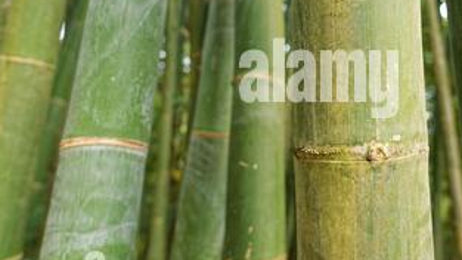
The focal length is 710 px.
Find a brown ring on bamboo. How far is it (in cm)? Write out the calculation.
Pixel: (360, 152)
Opposite edges: (295, 155), (427, 151)
Size in the image = sqrt((427 - 295)**2 + (155 - 151)**2) = 132 px
Real size ~ 10.0 cm
Depth = focal length * real size / size in the image = 710 * 10.0 / 132 = 53.8 cm
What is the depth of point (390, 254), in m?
0.54
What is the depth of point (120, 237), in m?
0.76
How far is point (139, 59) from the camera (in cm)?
77.8
